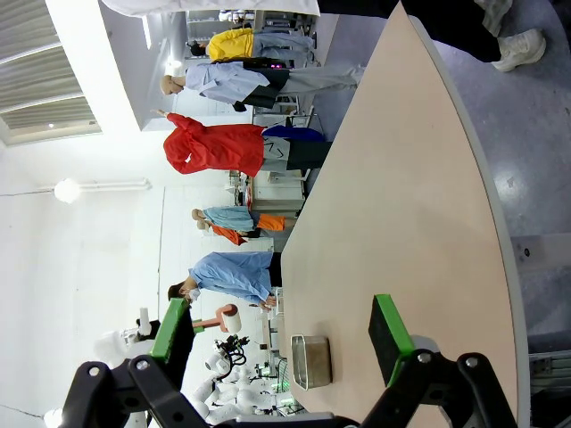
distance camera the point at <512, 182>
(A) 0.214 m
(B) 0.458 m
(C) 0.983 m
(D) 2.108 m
C
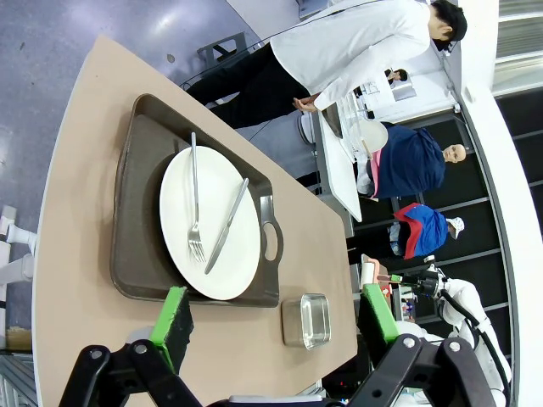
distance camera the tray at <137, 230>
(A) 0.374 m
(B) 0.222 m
A
